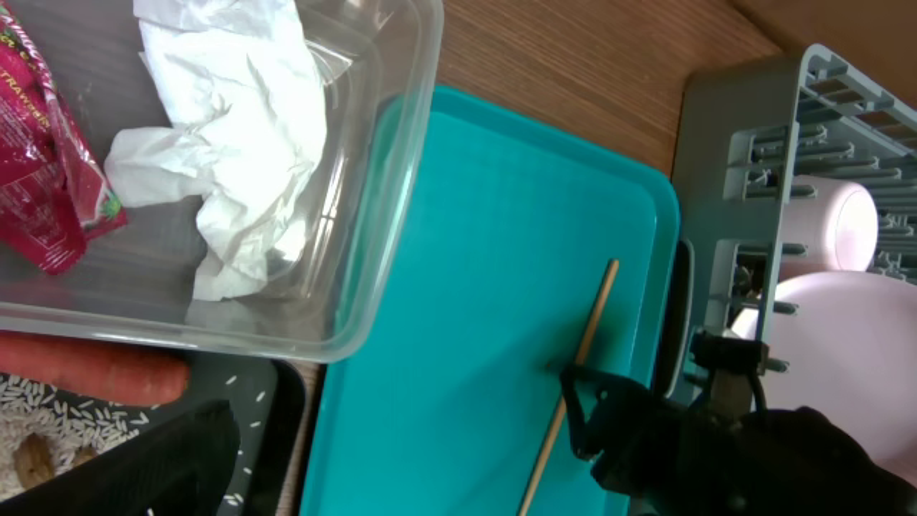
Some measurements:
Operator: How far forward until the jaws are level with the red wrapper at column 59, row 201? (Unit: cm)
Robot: 13.4
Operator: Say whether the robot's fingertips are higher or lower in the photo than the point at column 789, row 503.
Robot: higher
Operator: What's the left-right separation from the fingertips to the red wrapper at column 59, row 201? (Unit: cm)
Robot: 18.6 to the left
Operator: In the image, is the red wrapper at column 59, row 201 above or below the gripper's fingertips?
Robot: above
